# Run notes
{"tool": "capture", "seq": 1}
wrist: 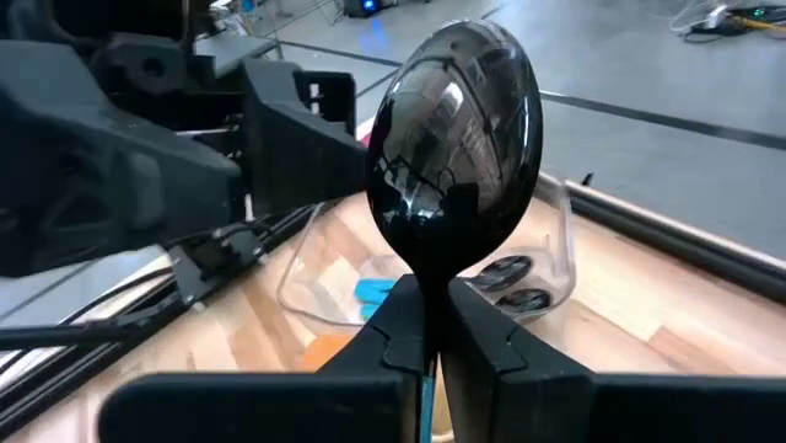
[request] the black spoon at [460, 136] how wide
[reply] 39 mm
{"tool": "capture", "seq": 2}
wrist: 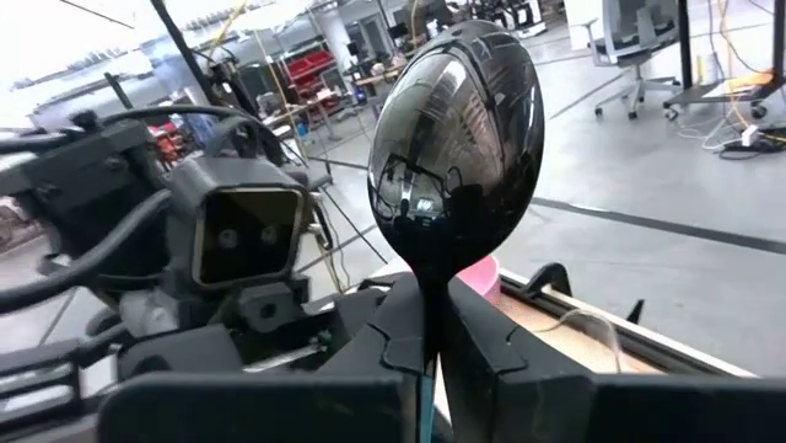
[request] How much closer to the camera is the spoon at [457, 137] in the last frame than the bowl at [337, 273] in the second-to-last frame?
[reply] 431 mm
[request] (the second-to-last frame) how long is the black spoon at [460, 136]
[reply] 61 mm
